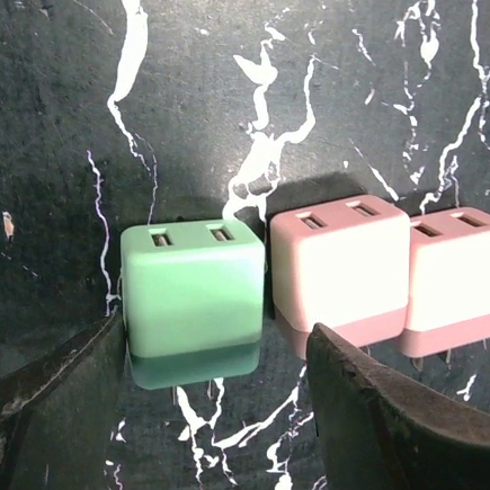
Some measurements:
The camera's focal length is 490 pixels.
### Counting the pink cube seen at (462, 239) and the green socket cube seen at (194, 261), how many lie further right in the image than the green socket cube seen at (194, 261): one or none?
one

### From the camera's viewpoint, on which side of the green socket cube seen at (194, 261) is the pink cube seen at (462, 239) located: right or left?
right

